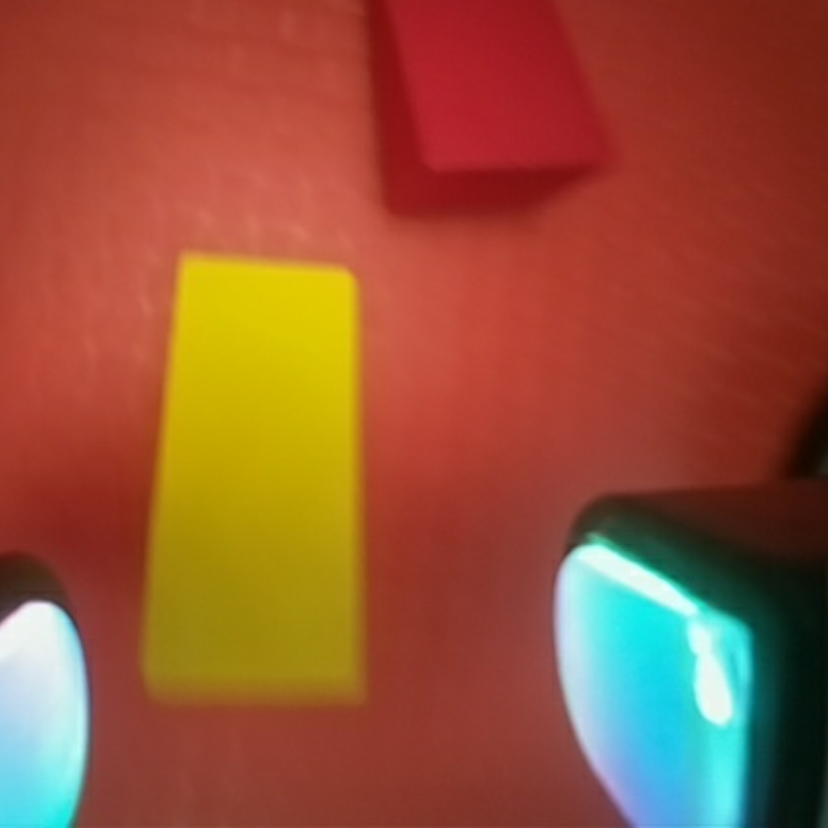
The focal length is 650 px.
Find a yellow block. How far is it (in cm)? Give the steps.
Pixel: (253, 556)
Edge pixels: (157, 478), (358, 478)
Apparent span = 358 − 157 = 201 px
Physical span ≈ 2.8 cm
Depth = focal length × physical span ÷ apparent span = 650 × 2.8 ÷ 201 = 9.1 cm
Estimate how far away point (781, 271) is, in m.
0.124
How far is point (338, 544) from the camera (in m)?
0.089
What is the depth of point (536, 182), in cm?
9.8
